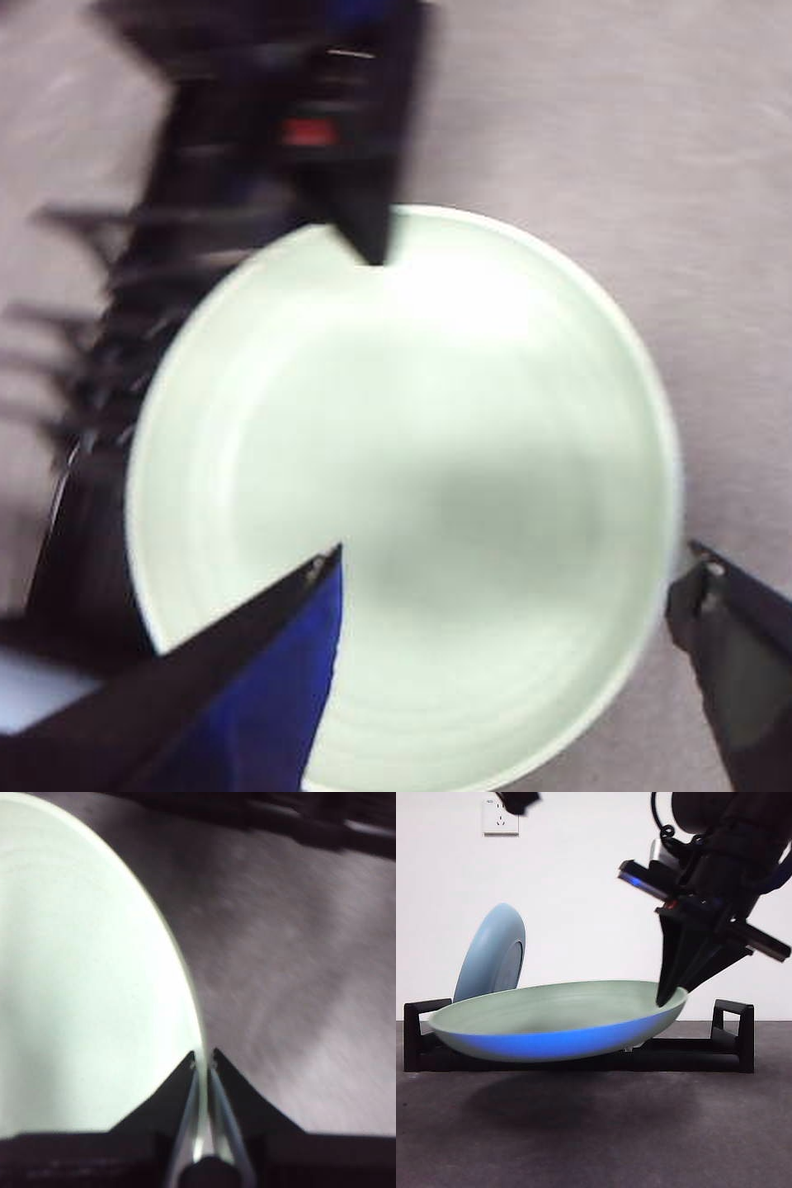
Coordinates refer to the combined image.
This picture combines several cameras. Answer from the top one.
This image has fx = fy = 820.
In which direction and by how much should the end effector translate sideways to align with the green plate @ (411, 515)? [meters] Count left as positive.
+0.039
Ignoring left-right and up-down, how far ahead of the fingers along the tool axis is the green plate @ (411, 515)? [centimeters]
16.6
